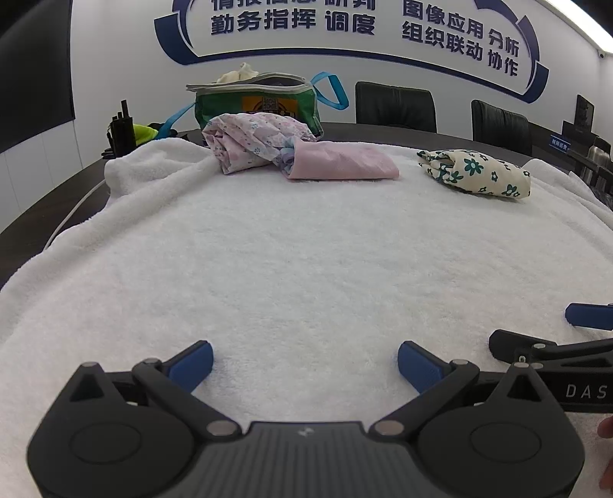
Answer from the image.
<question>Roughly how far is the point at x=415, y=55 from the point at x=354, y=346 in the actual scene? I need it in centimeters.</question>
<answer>Straight line: 280.6 cm.</answer>
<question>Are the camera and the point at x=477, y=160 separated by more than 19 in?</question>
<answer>no</answer>
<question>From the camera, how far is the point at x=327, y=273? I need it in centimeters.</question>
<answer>I'd estimate 20.2 cm.</answer>
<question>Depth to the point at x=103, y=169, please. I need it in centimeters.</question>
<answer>Roughly 52.8 cm.</answer>
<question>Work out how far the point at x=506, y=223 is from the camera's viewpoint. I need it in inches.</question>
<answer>11.1 in from the camera.</answer>
